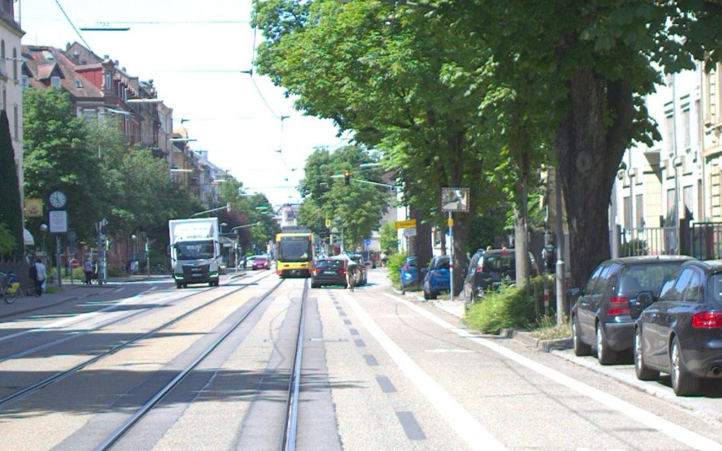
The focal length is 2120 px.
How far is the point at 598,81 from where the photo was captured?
3503 centimetres

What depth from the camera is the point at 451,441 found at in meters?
16.6

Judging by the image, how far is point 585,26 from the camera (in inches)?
1350

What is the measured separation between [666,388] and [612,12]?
39.1ft

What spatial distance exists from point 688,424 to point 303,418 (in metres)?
3.47

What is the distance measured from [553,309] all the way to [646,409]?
21.3 m

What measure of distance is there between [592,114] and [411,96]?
109 ft

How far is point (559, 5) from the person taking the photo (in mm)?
33339

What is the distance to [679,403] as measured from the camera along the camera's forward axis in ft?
70.1

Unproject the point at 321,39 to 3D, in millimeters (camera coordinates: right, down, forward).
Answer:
(-1274, -5967, 68642)

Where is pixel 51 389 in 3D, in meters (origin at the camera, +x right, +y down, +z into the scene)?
(-3.53, 1.85, 24.05)

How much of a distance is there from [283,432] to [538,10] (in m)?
18.2

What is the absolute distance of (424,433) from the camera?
1725 cm

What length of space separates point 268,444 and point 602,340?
15026 millimetres

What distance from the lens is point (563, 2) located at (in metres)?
33.4

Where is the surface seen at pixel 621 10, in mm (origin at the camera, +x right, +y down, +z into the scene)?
(4284, -3504, 34984)

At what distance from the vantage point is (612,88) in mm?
35084

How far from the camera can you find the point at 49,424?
61.9ft
